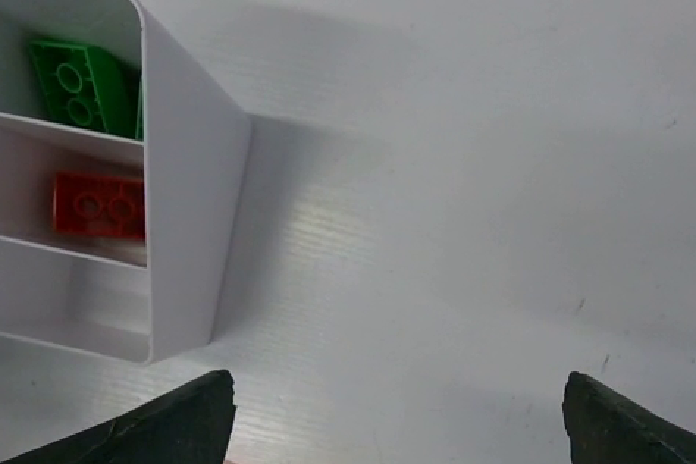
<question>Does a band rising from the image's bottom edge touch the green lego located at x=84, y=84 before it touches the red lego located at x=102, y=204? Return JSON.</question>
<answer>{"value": "no"}</answer>
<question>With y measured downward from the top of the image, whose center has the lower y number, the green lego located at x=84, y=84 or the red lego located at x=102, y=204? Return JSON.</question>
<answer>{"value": "the green lego"}</answer>
